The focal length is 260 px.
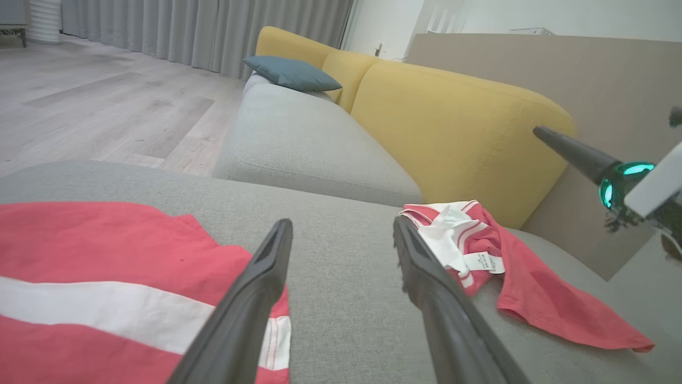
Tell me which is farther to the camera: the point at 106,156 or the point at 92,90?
the point at 92,90

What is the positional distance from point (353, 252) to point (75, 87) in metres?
2.105

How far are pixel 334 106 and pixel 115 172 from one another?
123.5 centimetres

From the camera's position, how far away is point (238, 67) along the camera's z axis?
10.460ft

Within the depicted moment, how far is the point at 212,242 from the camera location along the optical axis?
0.836ft

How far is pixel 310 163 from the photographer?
634 mm

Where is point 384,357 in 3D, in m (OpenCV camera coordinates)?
(0.038, 0.132, 0.221)

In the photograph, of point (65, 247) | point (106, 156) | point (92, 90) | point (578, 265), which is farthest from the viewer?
point (92, 90)

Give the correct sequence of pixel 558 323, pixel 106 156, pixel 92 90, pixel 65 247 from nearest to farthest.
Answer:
1. pixel 65 247
2. pixel 558 323
3. pixel 106 156
4. pixel 92 90

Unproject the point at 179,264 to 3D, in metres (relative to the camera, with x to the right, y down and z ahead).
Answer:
(-0.130, 0.049, 0.207)

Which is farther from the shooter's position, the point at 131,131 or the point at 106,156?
the point at 131,131

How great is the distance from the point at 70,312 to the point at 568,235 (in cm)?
98.5

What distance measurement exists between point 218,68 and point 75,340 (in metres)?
3.747

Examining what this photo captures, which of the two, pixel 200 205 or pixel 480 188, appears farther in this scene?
pixel 480 188

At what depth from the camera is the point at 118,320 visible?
0.158 meters

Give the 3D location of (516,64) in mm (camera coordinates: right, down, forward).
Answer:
(655, -520, 948)

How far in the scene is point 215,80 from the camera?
281.4 cm

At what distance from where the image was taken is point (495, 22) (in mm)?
1387

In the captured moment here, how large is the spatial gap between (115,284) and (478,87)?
0.877 m

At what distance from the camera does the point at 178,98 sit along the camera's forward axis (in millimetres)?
1858

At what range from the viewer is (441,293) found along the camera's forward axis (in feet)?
0.230

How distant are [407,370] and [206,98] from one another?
7.821 ft

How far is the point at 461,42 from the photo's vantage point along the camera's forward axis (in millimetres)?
1252
